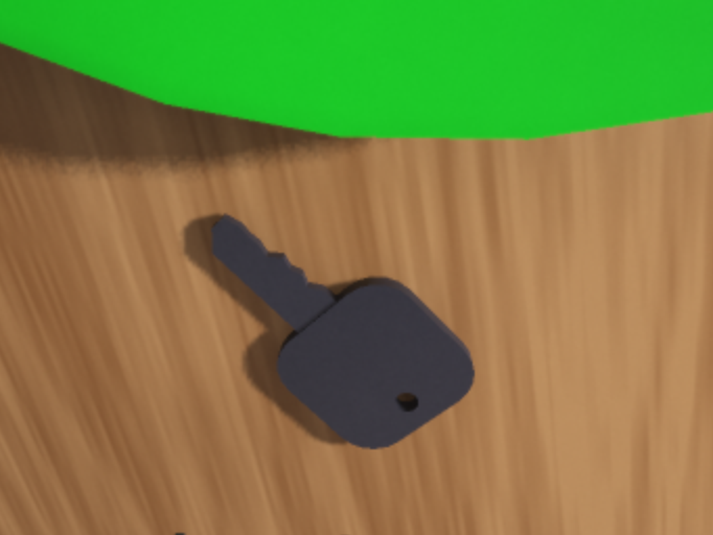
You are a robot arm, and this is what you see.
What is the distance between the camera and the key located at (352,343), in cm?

It's about 12.2 cm away.

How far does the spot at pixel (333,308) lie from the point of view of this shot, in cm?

I'd say 11.9 cm.

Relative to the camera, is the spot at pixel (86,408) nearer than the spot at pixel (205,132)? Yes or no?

No

